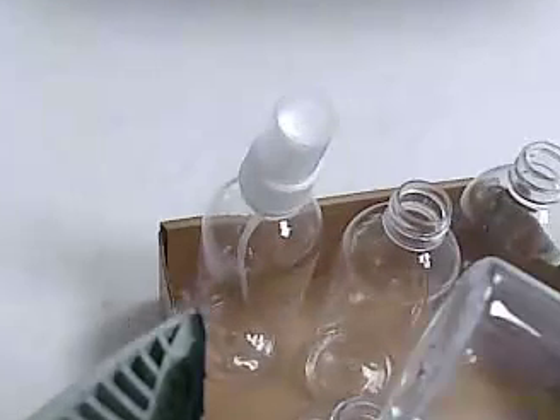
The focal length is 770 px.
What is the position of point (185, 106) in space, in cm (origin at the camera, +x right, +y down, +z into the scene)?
(-5.3, -5.7, 42.4)

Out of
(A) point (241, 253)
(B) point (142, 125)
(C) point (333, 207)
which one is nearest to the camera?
(A) point (241, 253)

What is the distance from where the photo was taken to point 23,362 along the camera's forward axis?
321 mm

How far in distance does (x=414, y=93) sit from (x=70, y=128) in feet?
0.646

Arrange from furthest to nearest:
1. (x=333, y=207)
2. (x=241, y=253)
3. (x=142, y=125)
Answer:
1. (x=142, y=125)
2. (x=333, y=207)
3. (x=241, y=253)

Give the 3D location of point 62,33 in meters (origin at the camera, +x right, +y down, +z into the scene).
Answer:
(-0.128, -0.104, 0.447)

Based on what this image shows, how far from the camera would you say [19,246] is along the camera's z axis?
35.6 cm

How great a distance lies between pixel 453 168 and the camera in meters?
0.417

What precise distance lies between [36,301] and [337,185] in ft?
0.517

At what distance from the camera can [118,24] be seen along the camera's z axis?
1.503ft

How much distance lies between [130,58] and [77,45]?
3.2cm

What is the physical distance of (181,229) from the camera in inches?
12.01

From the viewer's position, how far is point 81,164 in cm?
39.0

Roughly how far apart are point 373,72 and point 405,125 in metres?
0.045

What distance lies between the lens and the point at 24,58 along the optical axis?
1.415 feet

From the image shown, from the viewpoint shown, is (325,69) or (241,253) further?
(325,69)

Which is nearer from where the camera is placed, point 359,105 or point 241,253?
point 241,253

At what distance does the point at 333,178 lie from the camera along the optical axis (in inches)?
15.81

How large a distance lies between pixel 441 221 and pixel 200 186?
166 millimetres

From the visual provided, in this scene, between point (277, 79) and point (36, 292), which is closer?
point (36, 292)

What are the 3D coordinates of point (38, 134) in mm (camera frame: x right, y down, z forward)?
(-126, -40, 398)

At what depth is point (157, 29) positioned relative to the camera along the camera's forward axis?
459mm
